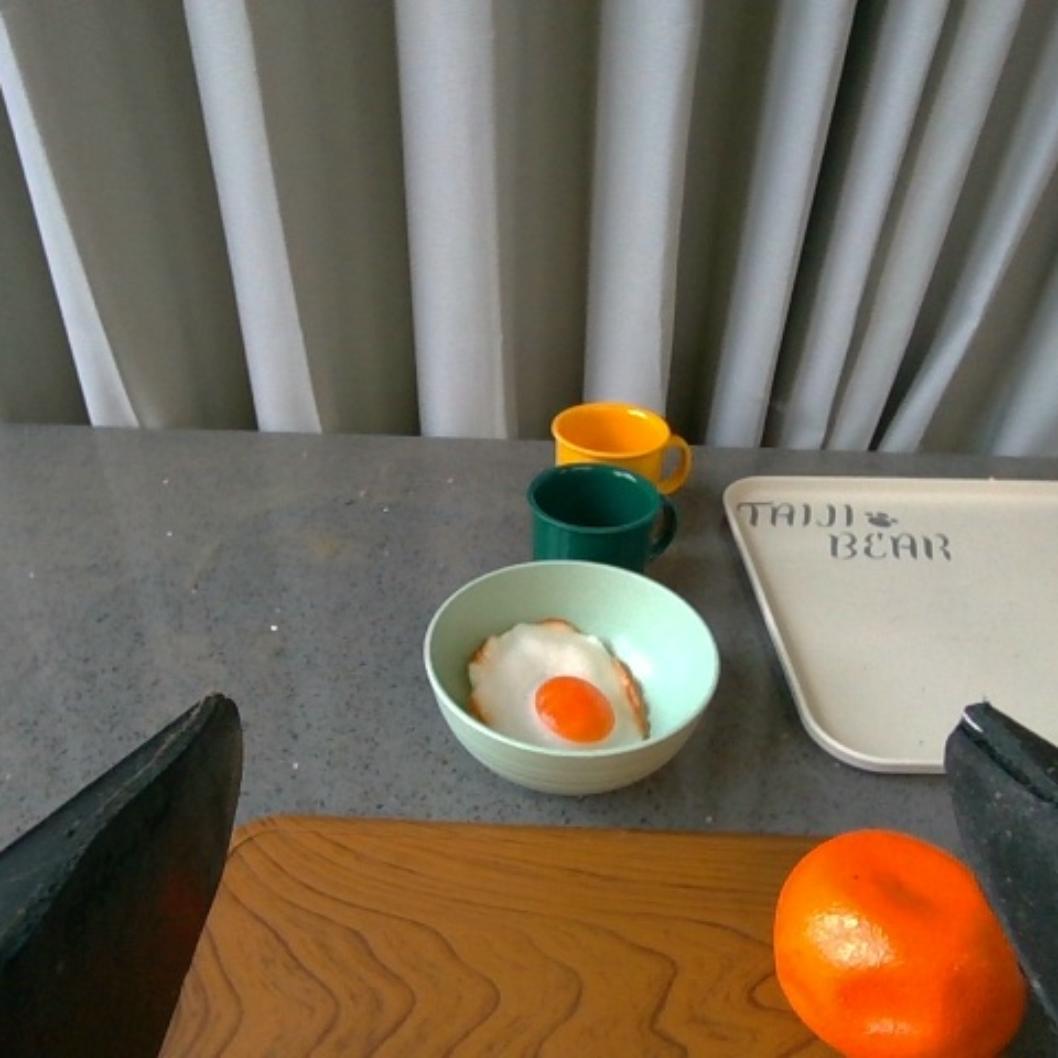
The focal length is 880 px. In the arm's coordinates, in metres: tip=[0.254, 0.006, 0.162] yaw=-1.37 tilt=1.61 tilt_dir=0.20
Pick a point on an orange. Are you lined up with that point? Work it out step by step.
Orange: at (898, 948)
Going straight down, the gripper lands: below the image
Offset right in the image: about 0.112 m
Offset up in the image: about 0.093 m
Image right, in the arm's axes = (cos(yaw), sin(yaw)) = (cos(-1.37), sin(-1.37)) = (0.199, -0.980)
Image up, in the arm's axes = (-sin(yaw), cos(yaw)) = (0.980, 0.199)
Move = offset right * image right + offset up * image up = 0.112 * (0.199, -0.980) + 0.093 * (0.980, 0.199) = (0.113, -0.091) m
Goal = tip + move = (0.254, 0.006) + (0.113, -0.091) = (0.367, -0.085) m
Length of the move = sqrt(0.113^2 + (-0.091)^2) = 0.145 m
Lined up (within 0.02 m)? 0.145 >= 0.02, so no
